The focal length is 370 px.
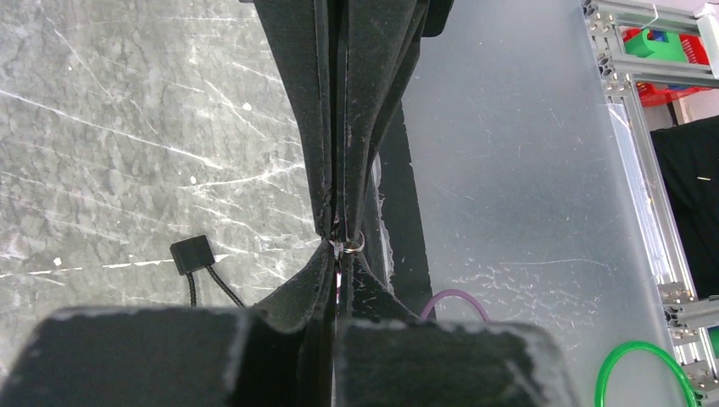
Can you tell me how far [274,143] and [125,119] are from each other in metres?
0.16

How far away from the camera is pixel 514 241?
495 mm

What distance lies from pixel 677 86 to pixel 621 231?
370 mm

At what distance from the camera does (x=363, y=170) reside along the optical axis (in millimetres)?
108

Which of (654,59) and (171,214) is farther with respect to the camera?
(654,59)

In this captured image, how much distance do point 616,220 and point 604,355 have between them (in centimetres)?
20.4

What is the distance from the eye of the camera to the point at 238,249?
0.39 m

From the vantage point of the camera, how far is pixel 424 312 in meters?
0.43

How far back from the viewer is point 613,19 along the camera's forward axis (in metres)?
0.66

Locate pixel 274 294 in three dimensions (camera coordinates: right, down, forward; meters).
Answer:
(-0.021, 0.022, 0.089)

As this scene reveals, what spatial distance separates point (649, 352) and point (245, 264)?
573mm

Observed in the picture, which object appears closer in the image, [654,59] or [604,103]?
[604,103]

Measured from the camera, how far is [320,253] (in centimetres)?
12.3

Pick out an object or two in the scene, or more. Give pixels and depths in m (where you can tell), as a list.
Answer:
- key (352, 244)
- worktop (128, 127): 0.387 m

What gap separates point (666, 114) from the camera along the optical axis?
193.1cm

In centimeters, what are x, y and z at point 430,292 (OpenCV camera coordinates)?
(8.6, 10.4, 44.1)

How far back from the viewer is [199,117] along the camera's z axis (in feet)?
1.35

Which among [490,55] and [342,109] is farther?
[490,55]
